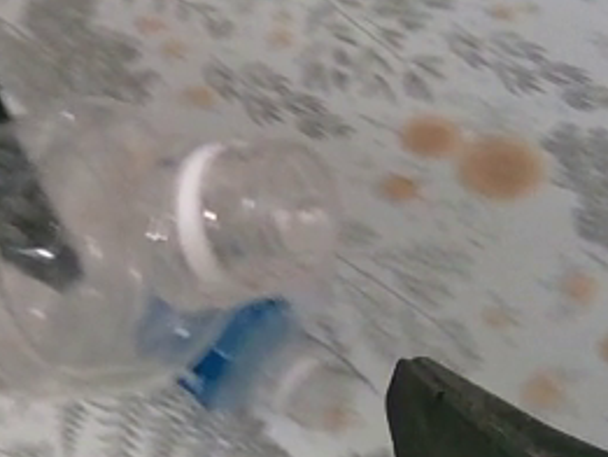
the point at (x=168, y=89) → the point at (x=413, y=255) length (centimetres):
19
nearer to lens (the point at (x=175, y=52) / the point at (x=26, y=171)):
point at (x=26, y=171)
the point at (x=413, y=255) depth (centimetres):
49
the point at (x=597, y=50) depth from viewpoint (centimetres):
55
